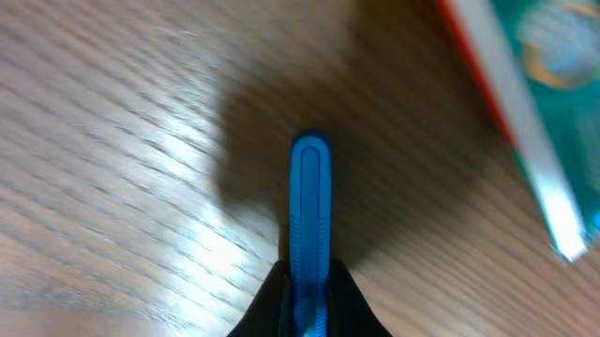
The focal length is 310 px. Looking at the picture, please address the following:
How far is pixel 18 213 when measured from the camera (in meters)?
0.09

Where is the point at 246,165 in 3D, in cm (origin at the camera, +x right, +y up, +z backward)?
(-1.6, 0.1, -8.3)

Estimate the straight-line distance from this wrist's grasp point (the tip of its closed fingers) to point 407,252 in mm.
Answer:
35

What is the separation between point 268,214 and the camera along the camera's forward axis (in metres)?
0.09

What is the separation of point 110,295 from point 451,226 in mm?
113

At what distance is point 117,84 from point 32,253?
63mm

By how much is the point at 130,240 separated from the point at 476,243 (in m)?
0.11

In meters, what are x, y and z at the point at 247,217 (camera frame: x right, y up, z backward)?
(-0.017, -0.014, -0.090)

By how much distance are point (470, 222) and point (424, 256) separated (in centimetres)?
1.8

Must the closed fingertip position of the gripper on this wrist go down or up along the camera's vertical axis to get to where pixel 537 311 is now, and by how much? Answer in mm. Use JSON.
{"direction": "down", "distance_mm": 19}

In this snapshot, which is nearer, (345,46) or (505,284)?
(345,46)

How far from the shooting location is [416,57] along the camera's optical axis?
7.3 cm

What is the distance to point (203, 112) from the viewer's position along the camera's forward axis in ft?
0.25

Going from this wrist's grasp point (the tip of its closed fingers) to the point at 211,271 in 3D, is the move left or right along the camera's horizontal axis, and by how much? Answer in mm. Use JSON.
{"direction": "left", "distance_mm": 29}

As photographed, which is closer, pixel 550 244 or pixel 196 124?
pixel 196 124

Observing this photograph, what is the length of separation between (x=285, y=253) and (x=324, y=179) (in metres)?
0.03

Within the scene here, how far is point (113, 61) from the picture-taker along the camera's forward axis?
71 millimetres

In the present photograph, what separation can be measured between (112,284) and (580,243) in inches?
5.71

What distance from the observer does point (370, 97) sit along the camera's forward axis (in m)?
0.08

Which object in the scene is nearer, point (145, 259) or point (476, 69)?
point (476, 69)

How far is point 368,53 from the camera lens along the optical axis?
73 mm

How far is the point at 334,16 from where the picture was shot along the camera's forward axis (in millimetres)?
69

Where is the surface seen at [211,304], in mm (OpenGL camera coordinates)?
(-31, -46, -104)

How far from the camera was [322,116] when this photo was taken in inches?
3.09

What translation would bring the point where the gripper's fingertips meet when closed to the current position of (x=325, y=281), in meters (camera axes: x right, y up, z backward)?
(0.007, 0.003, 0.011)
